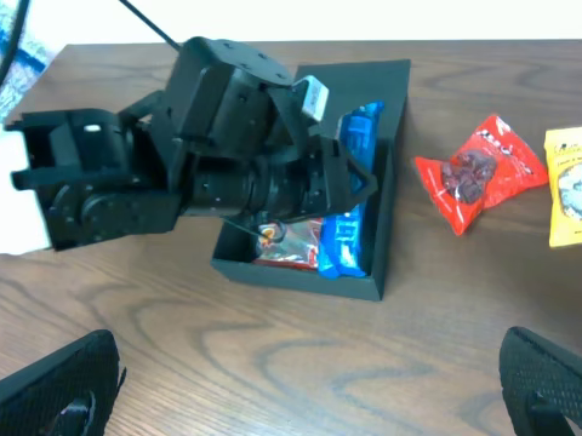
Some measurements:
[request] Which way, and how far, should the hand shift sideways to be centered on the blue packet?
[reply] right by 3.3 centimetres
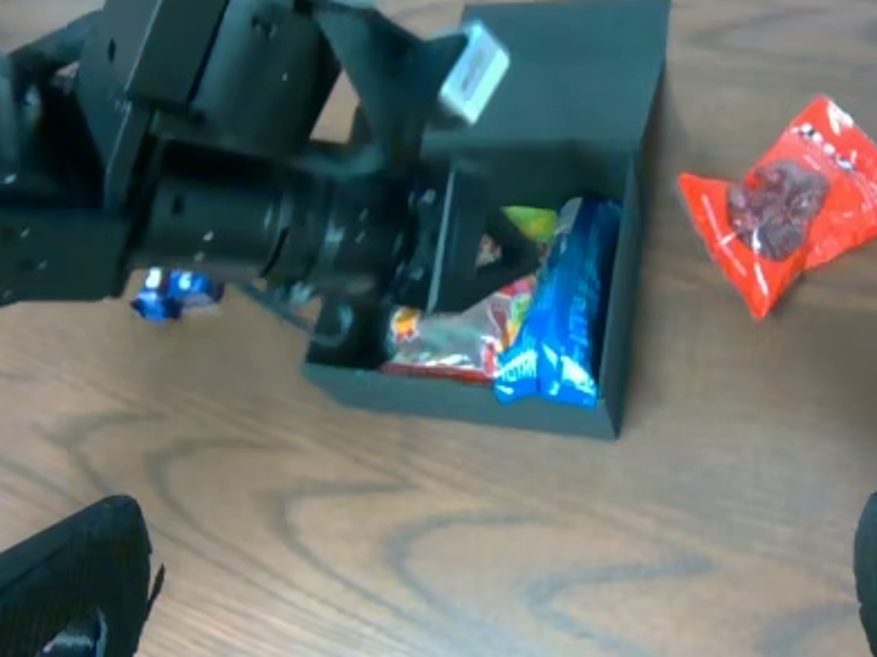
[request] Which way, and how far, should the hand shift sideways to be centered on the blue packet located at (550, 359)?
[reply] right by 3.4 centimetres
